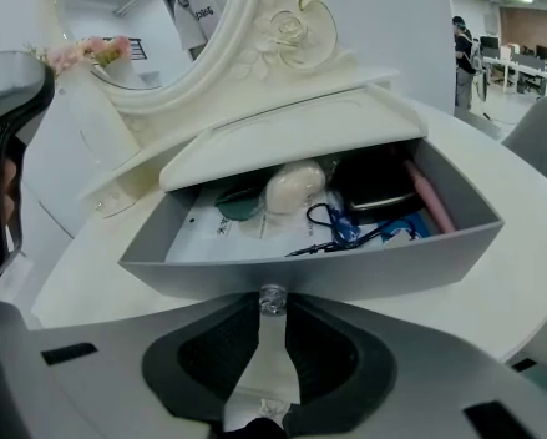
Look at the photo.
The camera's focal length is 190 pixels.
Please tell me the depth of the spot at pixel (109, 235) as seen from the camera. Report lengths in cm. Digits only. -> 33.0
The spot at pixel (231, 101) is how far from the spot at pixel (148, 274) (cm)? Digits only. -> 34.5
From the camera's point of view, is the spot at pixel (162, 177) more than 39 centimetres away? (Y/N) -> N.
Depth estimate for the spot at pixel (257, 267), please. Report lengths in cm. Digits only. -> 10.7
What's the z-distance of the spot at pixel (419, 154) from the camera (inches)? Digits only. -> 4.7
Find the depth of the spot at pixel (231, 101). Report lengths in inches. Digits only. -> 13.1
